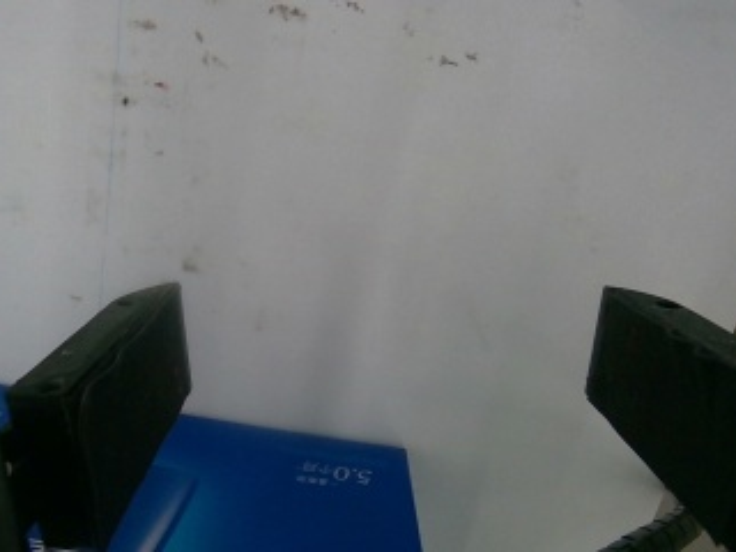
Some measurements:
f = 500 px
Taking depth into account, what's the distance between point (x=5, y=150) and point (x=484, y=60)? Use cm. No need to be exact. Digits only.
21
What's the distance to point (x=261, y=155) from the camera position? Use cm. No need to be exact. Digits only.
21
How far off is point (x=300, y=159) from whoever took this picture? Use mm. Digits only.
215
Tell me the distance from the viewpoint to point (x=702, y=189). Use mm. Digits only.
226
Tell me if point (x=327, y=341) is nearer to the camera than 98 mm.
nope
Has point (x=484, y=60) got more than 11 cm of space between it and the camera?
yep
